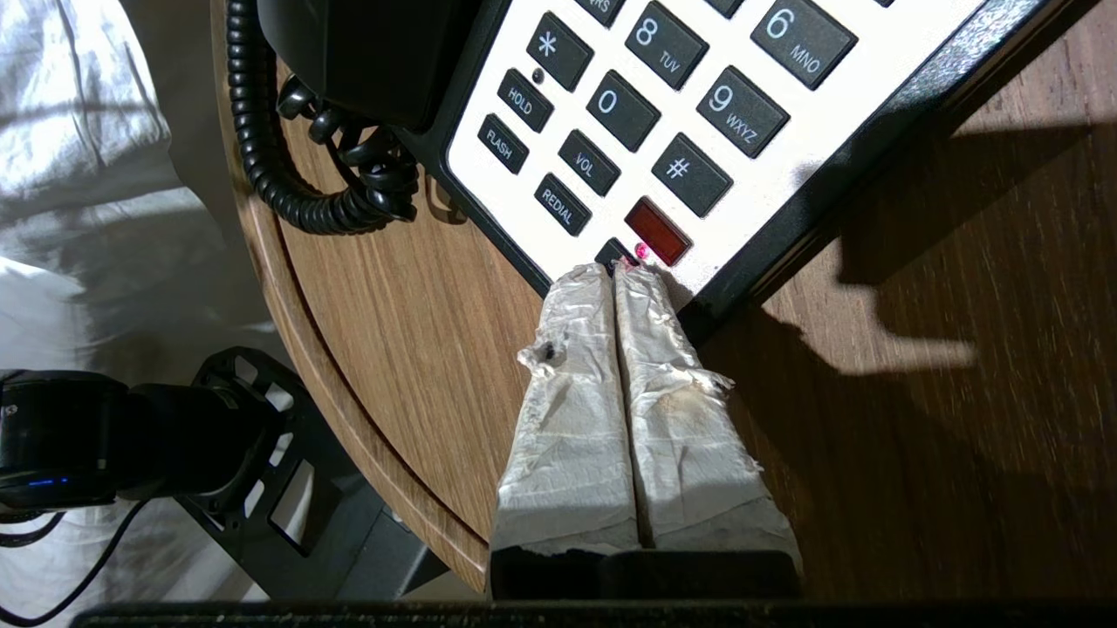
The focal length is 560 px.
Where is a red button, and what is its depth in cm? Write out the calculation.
Position in the image: (649, 223)
Edges: (633, 208), (681, 256)
Size in pixels = sqrt((681 - 633)^2 + (256 - 208)^2) = 68 px
Real size: about 1.4 cm
Depth = focal length * real size / size in pixels = 560 * 1.4 / 68 = 11.5 cm
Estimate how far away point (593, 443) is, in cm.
7.9
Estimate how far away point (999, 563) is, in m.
0.129
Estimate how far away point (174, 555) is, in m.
0.542
